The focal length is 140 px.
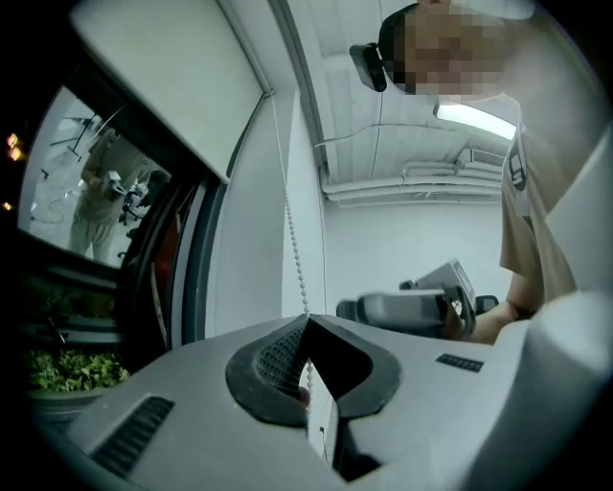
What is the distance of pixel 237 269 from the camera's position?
34.6cm

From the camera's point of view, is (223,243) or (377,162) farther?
(377,162)

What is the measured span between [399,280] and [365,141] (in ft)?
5.690

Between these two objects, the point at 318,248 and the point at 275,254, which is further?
the point at 318,248

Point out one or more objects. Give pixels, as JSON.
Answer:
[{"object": "partly lowered blind", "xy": [163, 77]}, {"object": "window", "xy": [86, 192]}, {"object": "chain", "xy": [293, 239]}]

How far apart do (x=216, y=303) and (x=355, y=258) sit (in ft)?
5.706

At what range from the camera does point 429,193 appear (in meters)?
1.673

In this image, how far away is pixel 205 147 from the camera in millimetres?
347

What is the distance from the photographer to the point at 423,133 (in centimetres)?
115.1

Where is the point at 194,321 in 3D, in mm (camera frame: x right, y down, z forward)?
(-292, 199, 294)

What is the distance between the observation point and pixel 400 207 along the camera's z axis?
1.926 metres

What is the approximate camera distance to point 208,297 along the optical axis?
0.344 meters

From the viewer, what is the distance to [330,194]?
1.850m

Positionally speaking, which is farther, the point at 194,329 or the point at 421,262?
the point at 421,262

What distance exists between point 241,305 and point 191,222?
27.7 cm

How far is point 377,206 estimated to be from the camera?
2.005 metres

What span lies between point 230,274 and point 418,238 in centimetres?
222.9

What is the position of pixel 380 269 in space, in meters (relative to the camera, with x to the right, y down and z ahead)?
(0.930, 0.321, 1.731)
